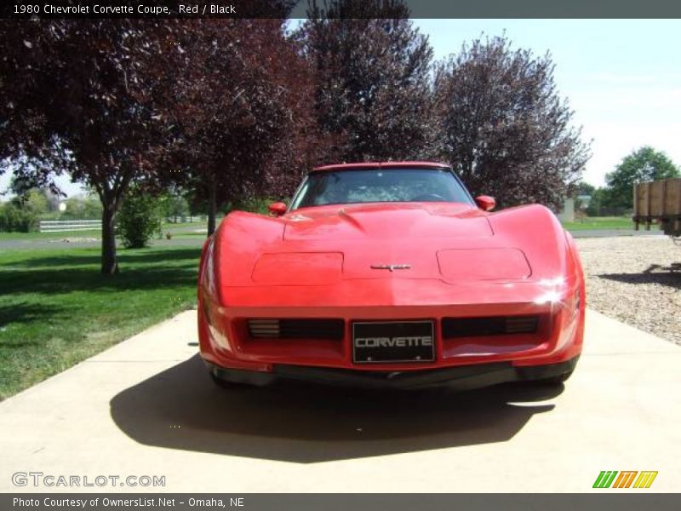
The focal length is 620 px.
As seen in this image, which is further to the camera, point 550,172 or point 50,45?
point 550,172

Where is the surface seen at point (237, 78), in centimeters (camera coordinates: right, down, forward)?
(-175, -301, 1062)

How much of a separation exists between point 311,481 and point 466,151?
20.8 metres

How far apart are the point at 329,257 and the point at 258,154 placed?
9.17 meters

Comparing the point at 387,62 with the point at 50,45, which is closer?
the point at 50,45

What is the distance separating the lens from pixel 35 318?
22.2ft

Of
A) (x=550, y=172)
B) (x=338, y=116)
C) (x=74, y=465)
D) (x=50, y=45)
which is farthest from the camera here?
(x=550, y=172)

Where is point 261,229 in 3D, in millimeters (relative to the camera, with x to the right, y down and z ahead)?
(-444, -146, 3516)

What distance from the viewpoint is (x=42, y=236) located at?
136 feet

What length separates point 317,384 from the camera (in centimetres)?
292

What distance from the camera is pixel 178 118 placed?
8.70 m

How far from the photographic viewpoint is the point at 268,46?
1166 cm

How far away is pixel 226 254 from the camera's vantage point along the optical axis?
3.25 m

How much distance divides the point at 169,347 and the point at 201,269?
1883mm

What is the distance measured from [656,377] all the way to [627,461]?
4.66 ft

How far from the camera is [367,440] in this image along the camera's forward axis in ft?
9.56

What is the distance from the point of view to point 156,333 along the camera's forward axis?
5703mm

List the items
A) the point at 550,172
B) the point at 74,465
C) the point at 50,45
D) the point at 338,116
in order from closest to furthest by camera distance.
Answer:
the point at 74,465 → the point at 50,45 → the point at 338,116 → the point at 550,172

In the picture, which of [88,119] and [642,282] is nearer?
[88,119]

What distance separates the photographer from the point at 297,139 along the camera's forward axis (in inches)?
502

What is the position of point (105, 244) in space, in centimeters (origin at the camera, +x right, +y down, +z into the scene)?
(-481, -22, 1280)

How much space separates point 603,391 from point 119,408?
9.00ft

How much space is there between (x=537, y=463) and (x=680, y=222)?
890 cm
